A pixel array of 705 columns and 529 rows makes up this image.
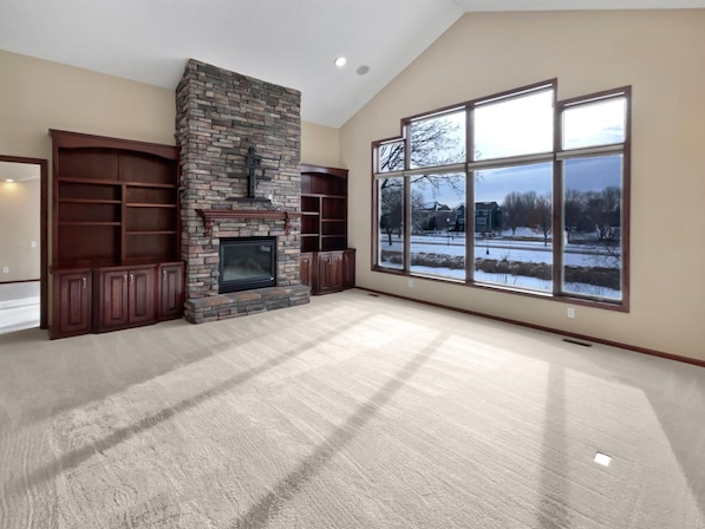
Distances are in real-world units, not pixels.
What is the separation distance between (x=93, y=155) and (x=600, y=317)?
691 centimetres

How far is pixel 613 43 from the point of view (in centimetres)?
434

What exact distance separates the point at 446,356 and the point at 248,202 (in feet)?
12.8

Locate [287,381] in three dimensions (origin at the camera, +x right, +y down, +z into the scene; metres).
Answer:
(-0.58, 1.05, 3.37)

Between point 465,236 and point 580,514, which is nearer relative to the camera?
point 580,514

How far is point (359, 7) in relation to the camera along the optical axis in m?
5.15

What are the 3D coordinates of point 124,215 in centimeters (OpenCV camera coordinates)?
(-324, -69, 531)

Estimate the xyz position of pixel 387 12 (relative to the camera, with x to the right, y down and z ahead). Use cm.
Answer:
(49, -355, 536)

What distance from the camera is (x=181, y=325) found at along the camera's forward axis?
518 centimetres

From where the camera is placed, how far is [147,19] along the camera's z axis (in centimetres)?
457

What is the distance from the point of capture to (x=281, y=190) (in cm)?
655

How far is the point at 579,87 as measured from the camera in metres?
4.63

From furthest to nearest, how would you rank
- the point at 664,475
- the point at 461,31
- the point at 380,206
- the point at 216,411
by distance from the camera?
1. the point at 380,206
2. the point at 461,31
3. the point at 216,411
4. the point at 664,475

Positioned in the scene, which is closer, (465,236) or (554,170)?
(554,170)

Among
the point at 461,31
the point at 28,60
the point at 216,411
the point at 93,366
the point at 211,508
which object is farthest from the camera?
the point at 461,31

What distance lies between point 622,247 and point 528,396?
2.43 meters

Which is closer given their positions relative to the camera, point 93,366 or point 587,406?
point 587,406

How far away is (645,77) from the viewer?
4132 mm

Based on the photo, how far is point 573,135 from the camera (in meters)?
4.78

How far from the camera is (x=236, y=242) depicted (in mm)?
6023

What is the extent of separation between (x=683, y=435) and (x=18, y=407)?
4.79 meters

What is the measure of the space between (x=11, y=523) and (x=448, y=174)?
6.21 metres

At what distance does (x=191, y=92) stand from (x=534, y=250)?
209 inches
